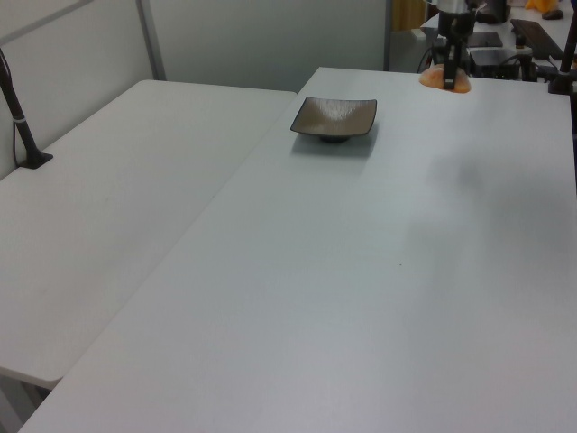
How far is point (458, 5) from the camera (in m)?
1.12
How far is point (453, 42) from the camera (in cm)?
117.7
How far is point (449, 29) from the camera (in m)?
1.17
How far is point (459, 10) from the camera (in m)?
1.13
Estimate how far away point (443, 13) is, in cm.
117.4
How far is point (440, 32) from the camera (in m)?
1.19
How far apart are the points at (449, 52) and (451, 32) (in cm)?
4.2
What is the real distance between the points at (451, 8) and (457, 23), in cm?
3.5
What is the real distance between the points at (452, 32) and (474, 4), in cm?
6.9
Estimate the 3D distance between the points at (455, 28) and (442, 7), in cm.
5.2
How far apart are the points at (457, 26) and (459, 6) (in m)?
0.04
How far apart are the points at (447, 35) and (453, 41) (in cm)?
1.8
